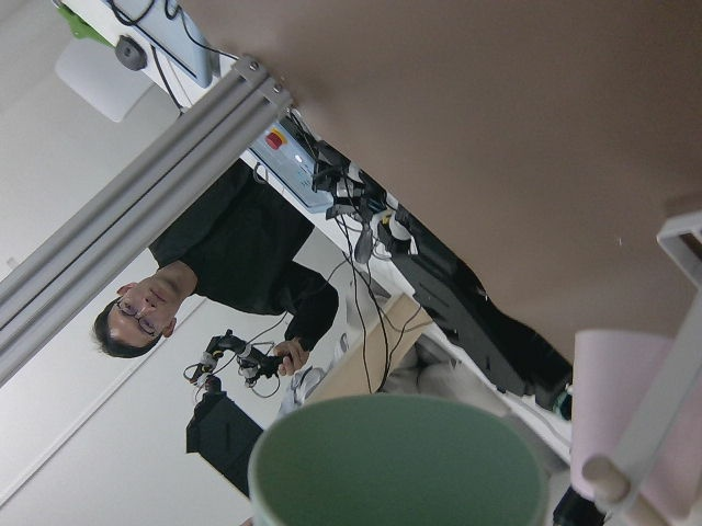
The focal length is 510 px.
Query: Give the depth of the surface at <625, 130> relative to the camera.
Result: 29.3 centimeters
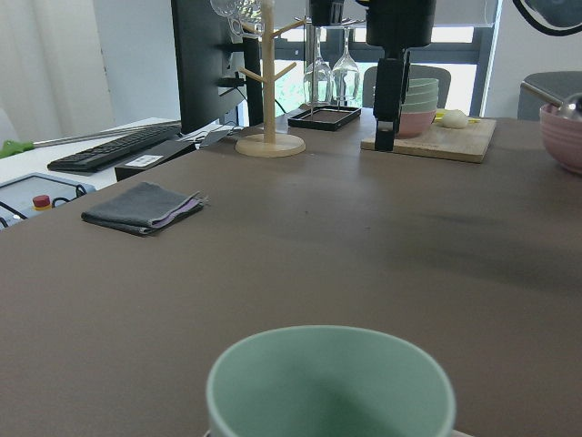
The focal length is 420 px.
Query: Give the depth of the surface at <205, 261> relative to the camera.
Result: 47.7 centimeters
